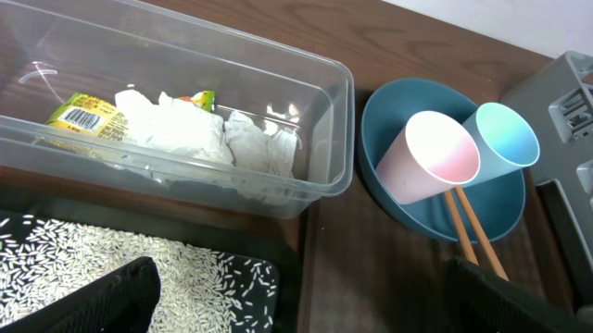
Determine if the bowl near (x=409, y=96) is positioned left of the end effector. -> no
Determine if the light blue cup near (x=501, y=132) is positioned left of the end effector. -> no
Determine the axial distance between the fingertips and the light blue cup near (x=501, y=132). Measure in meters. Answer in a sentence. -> The approach-axis offset between the TCP and the light blue cup near (x=501, y=132) is 0.245 m.
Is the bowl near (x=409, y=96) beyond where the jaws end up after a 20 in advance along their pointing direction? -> no
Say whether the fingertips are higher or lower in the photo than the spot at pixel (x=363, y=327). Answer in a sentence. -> The fingertips are higher in the photo.
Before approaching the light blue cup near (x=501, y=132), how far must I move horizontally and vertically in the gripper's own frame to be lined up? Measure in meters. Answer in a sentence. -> The in-plane displacement from the gripper axis to the light blue cup near (x=501, y=132) amounts to 0.226 m right and 0.040 m down.
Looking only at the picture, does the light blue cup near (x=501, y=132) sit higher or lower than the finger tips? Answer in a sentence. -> The light blue cup near (x=501, y=132) is higher in the picture.
